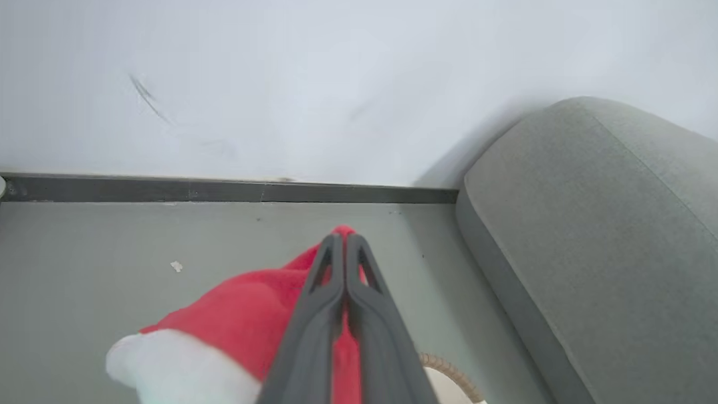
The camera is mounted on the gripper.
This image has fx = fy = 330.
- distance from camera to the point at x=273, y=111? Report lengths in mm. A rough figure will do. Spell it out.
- four hundred twelve millimetres
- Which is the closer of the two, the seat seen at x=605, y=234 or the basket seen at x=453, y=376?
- the basket
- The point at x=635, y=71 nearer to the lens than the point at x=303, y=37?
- no
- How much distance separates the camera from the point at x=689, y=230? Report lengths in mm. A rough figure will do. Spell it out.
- three hundred sixty-two millimetres
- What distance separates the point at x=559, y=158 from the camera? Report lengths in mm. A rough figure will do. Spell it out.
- four hundred sixty-eight millimetres
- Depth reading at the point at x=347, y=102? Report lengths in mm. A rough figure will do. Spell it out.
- four hundred thirty-nine millimetres
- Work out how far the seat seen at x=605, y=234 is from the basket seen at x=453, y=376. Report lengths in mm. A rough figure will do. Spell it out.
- two hundred seventy-three millimetres
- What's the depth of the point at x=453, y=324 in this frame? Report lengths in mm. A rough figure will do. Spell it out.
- five hundred thirty millimetres
